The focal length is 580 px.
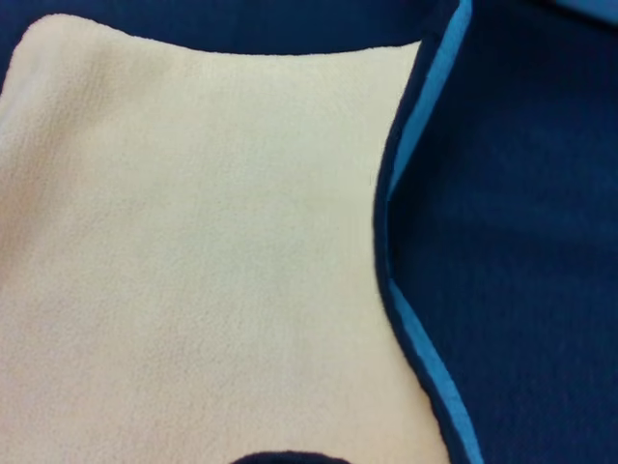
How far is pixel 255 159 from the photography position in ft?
0.970

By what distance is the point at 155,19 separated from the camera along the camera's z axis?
341 mm

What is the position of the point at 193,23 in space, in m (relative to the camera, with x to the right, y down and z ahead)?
(-0.072, -0.123, 0.346)

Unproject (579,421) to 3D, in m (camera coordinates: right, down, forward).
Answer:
(0.120, 0.086, 0.269)

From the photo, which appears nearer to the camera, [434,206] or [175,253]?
[175,253]

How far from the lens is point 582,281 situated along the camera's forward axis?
308mm

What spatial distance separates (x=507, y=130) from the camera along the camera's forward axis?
0.350 meters

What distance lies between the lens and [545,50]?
0.391 meters

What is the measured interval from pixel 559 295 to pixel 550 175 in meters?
0.076

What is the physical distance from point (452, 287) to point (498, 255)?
35 mm

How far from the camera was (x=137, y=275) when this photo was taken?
0.254 m

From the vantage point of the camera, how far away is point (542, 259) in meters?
0.310

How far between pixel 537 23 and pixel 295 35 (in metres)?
0.171

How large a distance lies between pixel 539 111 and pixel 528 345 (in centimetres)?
15.6

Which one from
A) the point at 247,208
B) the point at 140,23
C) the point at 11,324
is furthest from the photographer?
the point at 140,23

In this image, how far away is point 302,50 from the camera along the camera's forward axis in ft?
1.159

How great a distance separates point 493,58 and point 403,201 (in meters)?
0.136

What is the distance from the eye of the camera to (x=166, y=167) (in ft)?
0.929

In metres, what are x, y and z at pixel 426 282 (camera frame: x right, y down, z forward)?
(0.055, 0.024, 0.288)

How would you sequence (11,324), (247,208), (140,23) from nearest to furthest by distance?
1. (11,324)
2. (247,208)
3. (140,23)

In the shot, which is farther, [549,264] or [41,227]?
[549,264]

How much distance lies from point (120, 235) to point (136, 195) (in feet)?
0.072
